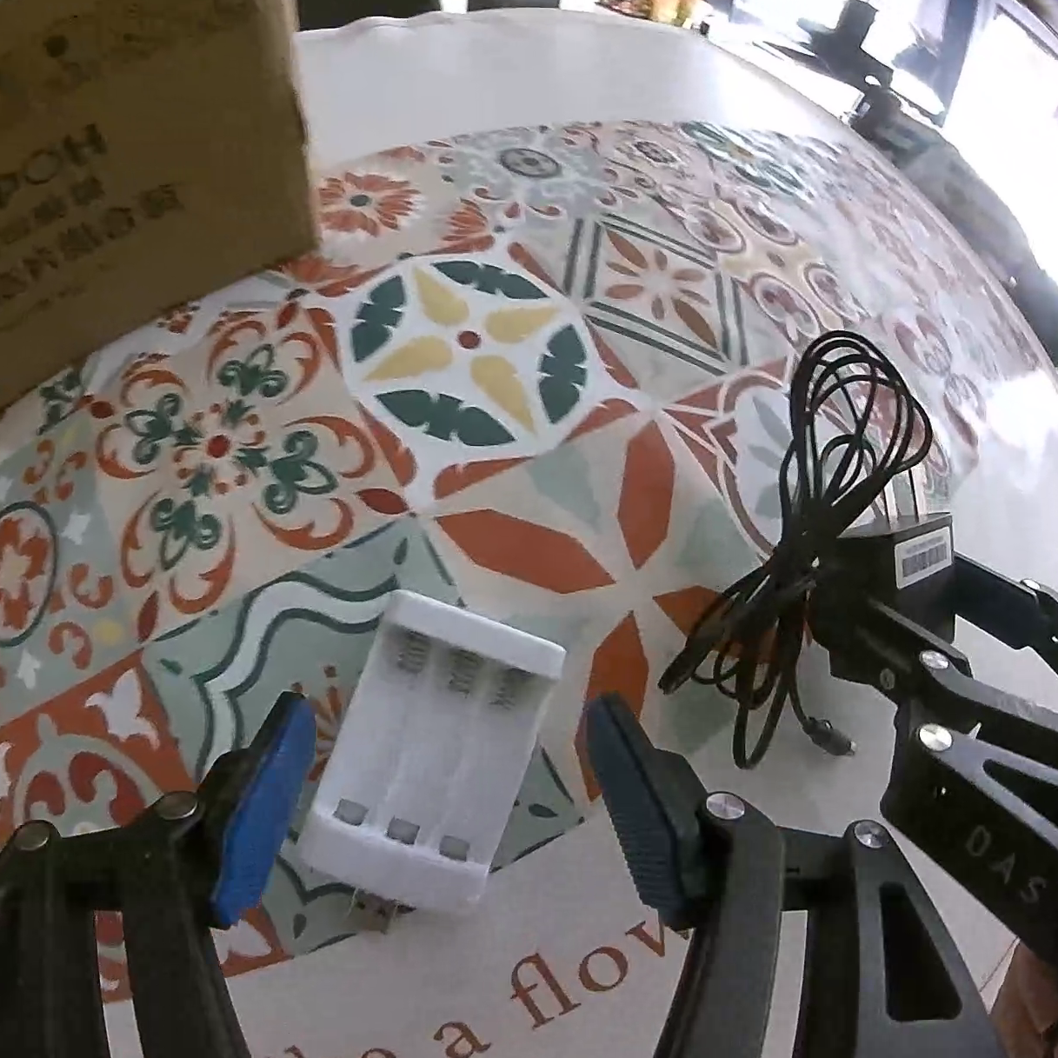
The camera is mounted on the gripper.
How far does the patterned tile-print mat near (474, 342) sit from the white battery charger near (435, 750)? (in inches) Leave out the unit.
5.2
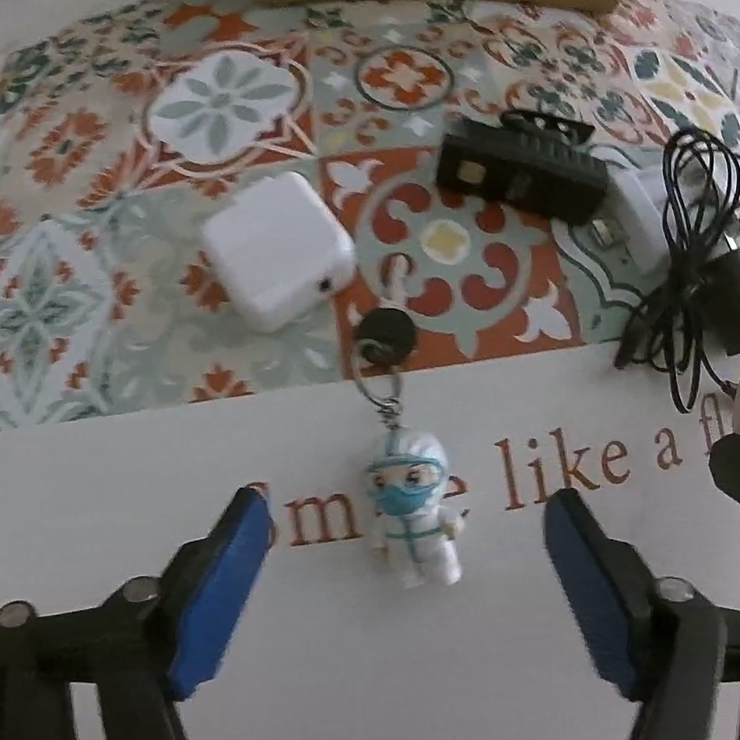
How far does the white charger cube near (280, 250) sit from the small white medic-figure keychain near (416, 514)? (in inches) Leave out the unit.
3.7
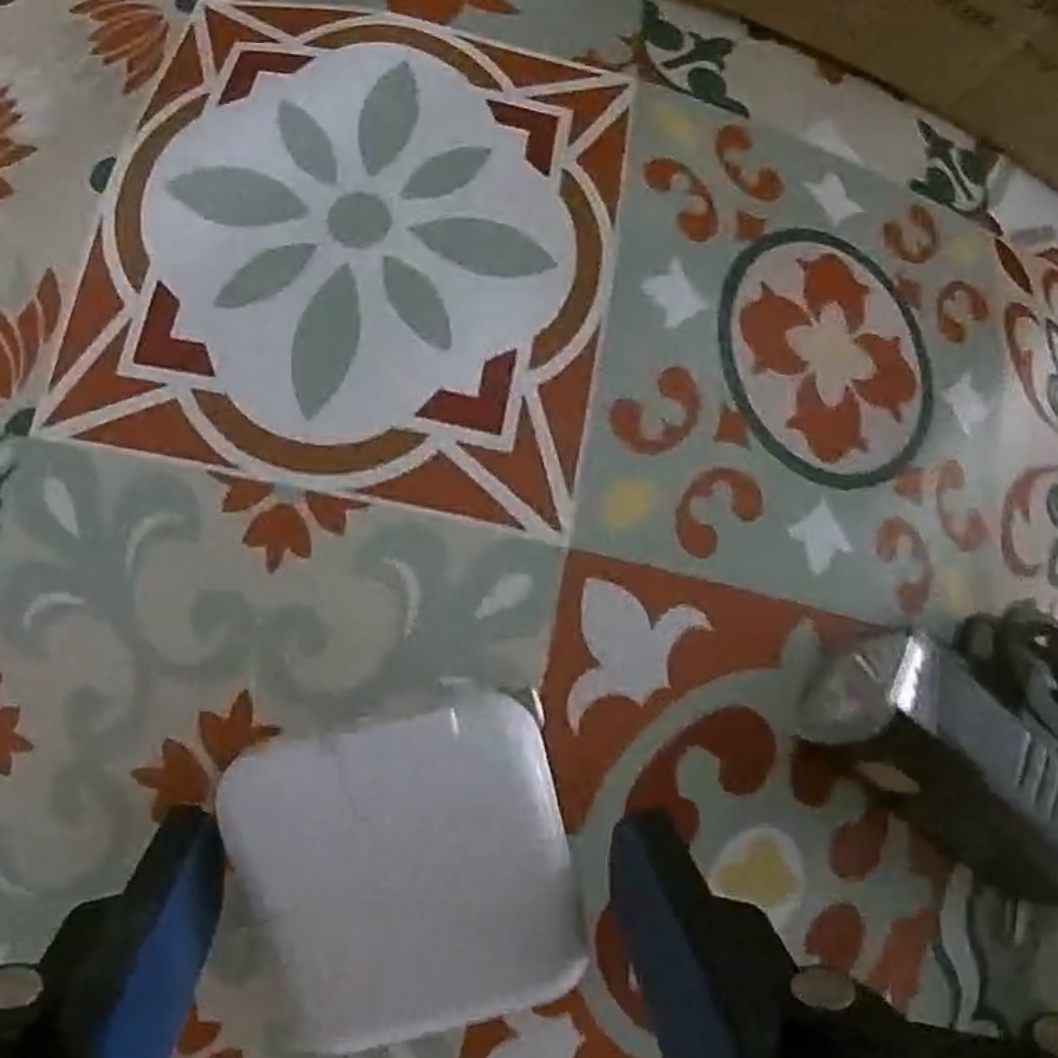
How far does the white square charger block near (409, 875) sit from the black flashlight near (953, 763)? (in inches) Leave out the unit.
3.4
